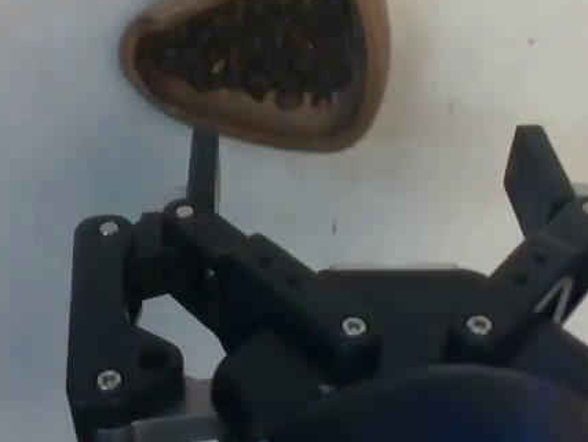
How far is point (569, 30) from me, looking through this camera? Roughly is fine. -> 31 centimeters.
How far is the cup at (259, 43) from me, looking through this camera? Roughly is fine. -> 31 centimeters.
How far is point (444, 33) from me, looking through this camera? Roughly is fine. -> 31 centimeters.
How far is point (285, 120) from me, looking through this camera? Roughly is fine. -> 33 centimeters.
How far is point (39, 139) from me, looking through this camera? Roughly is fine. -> 34 centimeters.
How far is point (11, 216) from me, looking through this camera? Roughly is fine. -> 37 centimeters.
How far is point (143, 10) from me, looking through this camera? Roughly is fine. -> 31 centimeters.
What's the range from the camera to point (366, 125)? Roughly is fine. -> 32 centimeters.
